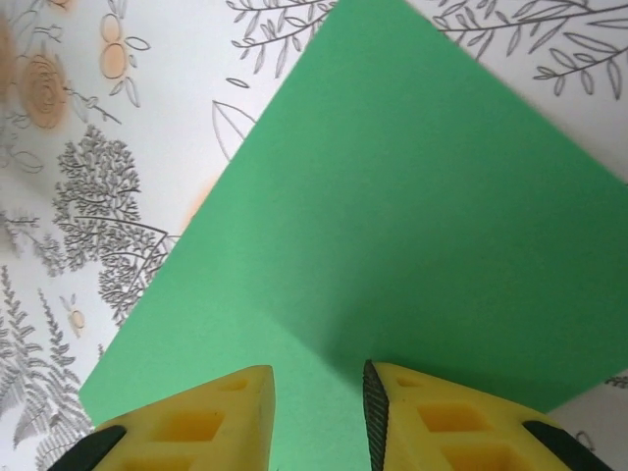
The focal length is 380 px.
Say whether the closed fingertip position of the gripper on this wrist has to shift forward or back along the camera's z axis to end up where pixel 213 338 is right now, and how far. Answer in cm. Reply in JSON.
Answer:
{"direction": "forward", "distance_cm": 3.0}

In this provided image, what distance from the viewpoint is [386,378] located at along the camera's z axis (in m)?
0.08

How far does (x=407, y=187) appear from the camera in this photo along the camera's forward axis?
8.8cm

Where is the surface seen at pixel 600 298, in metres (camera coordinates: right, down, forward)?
(0.055, 0.012, 0.074)

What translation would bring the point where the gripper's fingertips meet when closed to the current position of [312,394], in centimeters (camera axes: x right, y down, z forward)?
(-0.2, 1.0, 1.5)

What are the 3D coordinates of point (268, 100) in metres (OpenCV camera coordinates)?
(-0.013, -0.036, 0.101)

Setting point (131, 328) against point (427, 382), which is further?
point (131, 328)

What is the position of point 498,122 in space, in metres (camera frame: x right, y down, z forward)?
(0.037, -0.023, 0.077)

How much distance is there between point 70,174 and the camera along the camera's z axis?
0.476 feet

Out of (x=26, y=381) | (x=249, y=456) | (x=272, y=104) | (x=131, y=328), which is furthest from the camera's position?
(x=26, y=381)

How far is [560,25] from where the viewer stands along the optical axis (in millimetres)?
71

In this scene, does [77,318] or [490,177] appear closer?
[490,177]

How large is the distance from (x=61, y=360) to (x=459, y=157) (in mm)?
182

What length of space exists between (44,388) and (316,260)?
16.2 cm

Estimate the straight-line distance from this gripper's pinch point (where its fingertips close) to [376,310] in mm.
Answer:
22

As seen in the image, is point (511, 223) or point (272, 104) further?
point (272, 104)

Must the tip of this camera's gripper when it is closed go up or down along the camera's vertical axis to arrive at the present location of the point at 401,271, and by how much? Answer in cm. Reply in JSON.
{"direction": "up", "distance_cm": 2.7}

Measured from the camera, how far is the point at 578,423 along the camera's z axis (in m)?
0.08

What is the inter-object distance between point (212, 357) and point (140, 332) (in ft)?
0.11

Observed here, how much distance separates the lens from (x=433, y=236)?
8.7 centimetres

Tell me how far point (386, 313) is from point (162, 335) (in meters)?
0.08

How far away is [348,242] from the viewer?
97mm

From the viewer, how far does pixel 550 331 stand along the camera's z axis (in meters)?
0.08

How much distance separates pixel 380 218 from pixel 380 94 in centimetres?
2.9

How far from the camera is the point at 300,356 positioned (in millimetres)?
109

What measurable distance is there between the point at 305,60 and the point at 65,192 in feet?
0.37

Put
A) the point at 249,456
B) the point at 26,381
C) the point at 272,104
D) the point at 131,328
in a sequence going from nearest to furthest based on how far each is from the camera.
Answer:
the point at 249,456, the point at 272,104, the point at 131,328, the point at 26,381
